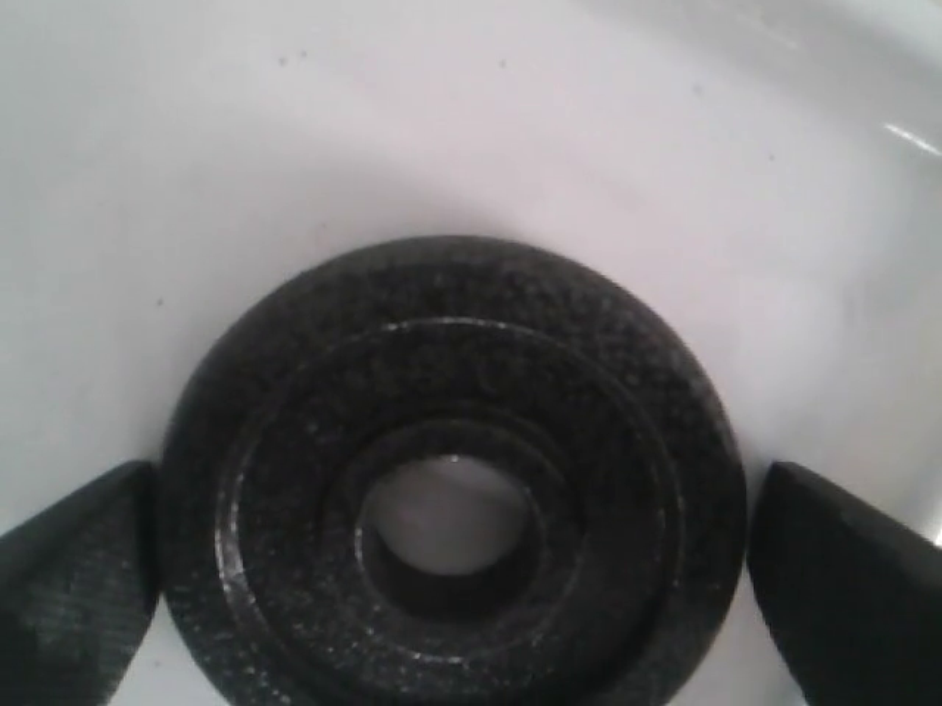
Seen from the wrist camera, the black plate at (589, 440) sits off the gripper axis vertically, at 2.0 cm up.
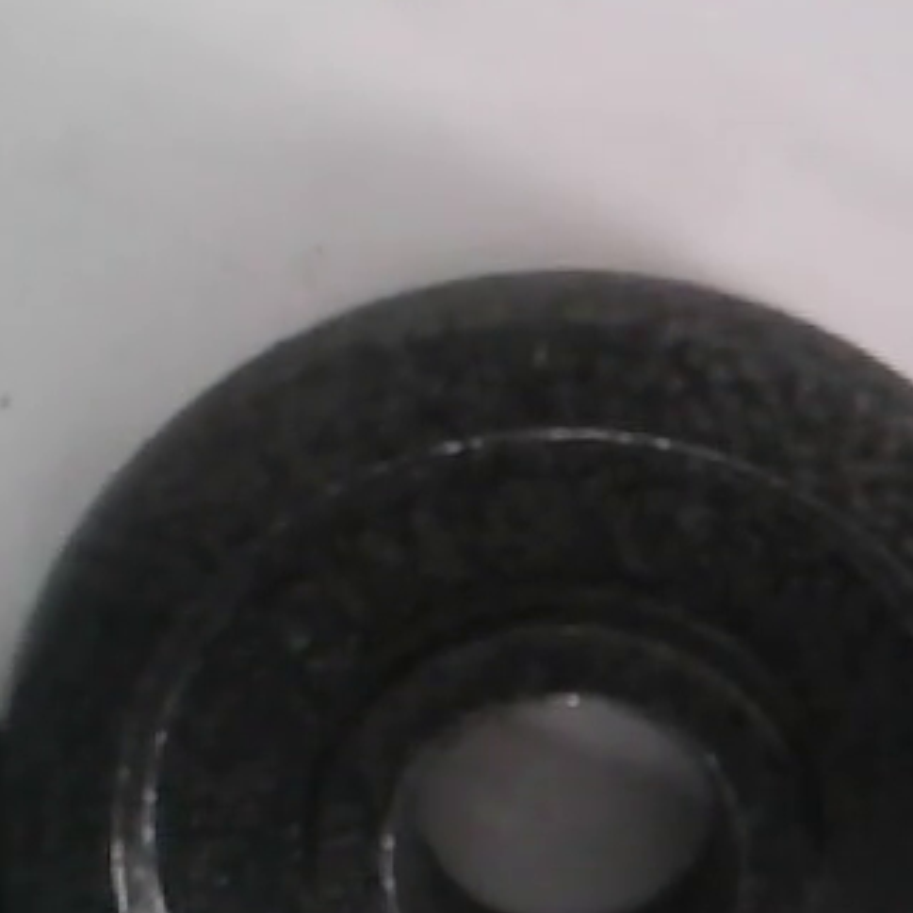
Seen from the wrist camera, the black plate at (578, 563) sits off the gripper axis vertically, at 2.9 cm up.
